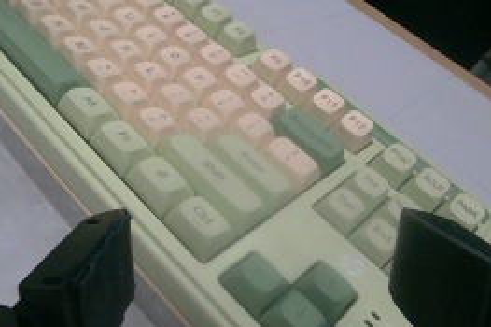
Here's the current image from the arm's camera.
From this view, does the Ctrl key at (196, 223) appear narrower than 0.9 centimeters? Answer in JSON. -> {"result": false}
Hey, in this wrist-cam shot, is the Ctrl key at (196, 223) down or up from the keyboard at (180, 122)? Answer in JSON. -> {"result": "down"}
